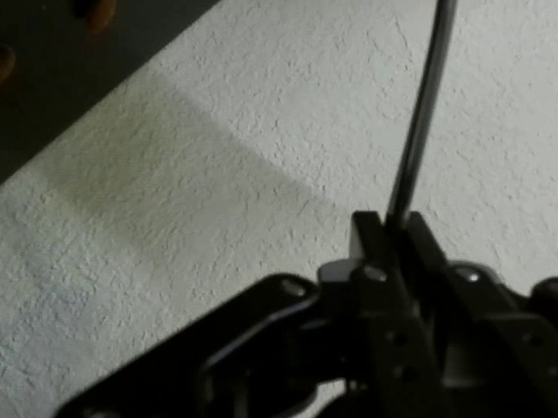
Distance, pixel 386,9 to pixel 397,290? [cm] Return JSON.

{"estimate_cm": 31.2}

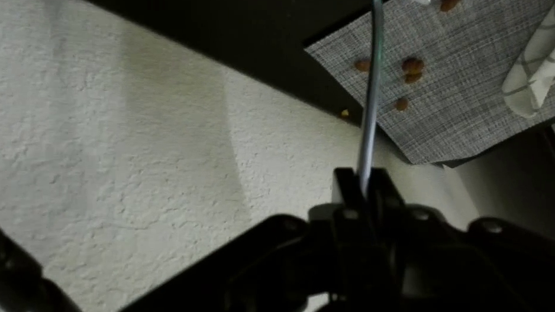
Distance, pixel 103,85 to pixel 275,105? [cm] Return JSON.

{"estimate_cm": 16.6}

